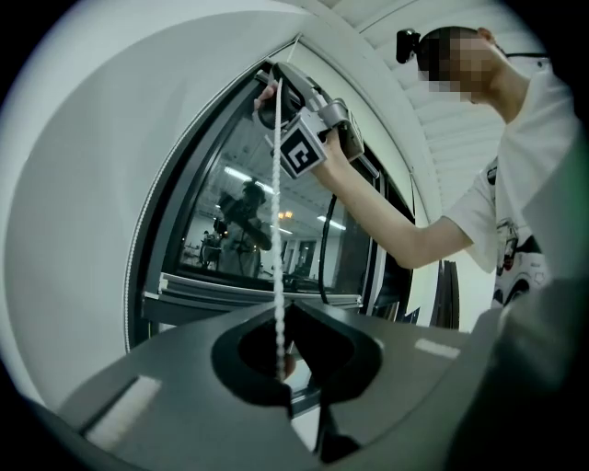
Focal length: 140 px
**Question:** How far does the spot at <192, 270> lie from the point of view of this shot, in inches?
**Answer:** 10.4 inches

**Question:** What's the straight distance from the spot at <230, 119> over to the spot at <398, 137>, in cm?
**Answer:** 139.7 centimetres

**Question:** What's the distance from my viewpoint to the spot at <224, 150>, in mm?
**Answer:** 312 millimetres

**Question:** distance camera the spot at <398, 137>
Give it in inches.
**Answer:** 36.3 inches

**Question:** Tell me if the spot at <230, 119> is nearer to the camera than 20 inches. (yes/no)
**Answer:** yes

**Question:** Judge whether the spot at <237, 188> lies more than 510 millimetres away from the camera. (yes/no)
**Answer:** no

